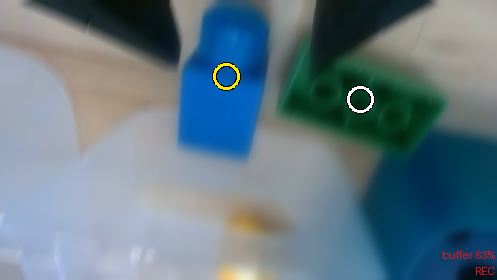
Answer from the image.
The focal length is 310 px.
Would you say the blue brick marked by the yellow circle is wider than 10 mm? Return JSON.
{"answer": true}
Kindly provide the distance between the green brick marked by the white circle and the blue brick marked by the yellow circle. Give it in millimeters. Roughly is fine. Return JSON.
{"answer_mm": 60}
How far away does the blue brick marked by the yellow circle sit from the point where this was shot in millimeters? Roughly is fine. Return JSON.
{"answer_mm": 113}
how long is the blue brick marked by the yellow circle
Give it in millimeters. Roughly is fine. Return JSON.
{"answer_mm": 62}
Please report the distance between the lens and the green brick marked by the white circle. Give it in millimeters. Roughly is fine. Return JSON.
{"answer_mm": 134}
